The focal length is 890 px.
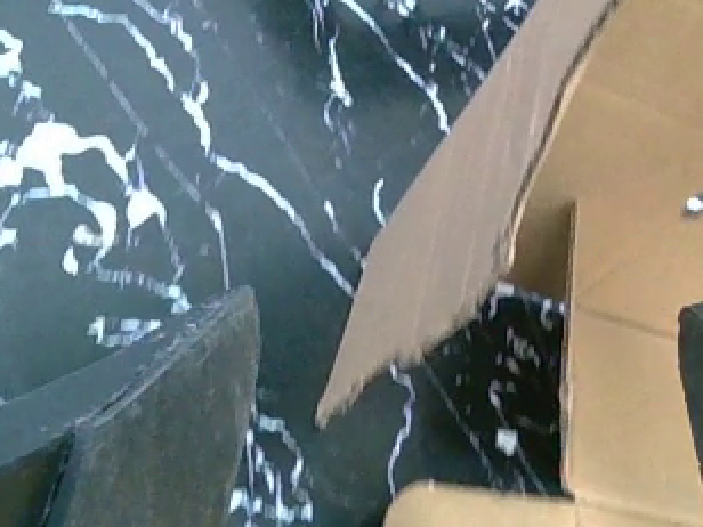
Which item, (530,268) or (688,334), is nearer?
(688,334)

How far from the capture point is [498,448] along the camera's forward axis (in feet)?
0.797

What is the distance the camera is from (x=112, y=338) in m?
0.230

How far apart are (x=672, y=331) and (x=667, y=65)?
12.1 cm

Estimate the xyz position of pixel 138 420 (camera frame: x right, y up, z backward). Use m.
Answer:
(-0.023, -0.017, -0.105)

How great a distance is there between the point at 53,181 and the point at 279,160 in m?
0.062

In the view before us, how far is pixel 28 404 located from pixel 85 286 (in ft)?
0.444

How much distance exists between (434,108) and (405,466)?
0.126 m

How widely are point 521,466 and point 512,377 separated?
2.6 cm

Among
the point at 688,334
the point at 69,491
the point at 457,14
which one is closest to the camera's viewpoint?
the point at 69,491

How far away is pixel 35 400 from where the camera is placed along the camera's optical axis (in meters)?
0.105

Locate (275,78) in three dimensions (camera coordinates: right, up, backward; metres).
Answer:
(-0.024, 0.059, -0.288)

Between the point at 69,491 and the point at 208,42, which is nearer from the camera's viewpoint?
the point at 69,491

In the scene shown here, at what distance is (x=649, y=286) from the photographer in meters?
0.250

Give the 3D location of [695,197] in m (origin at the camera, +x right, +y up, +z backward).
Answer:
(0.084, 0.016, -0.208)

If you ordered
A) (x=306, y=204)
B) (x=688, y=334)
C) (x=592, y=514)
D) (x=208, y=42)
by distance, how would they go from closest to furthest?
(x=688, y=334)
(x=592, y=514)
(x=306, y=204)
(x=208, y=42)

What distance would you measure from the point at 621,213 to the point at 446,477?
0.083 metres

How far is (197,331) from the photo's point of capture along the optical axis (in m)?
0.129

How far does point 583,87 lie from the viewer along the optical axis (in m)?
0.186

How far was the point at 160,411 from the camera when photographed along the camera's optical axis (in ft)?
0.366

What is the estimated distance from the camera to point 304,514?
8.67 inches

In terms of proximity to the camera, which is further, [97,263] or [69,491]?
[97,263]

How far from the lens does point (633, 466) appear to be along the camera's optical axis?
9.78 inches
